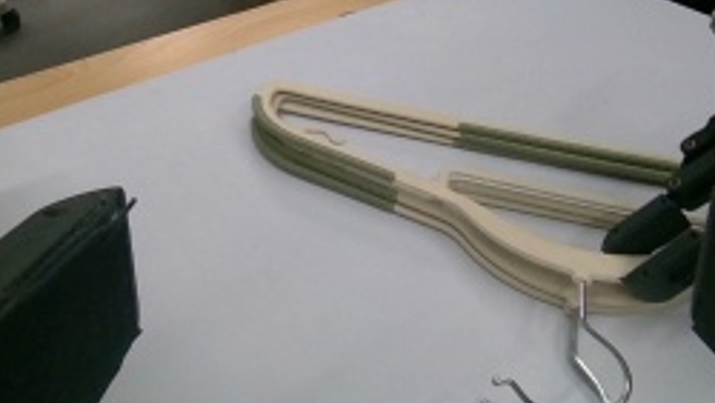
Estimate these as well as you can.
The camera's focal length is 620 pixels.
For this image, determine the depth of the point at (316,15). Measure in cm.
about 58.3 cm
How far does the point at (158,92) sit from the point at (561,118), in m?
about 0.285 m
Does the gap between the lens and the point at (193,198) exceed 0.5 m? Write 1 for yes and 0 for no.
0
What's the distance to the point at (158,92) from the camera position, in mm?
about 437 mm
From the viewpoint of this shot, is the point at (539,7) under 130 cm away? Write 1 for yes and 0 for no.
1
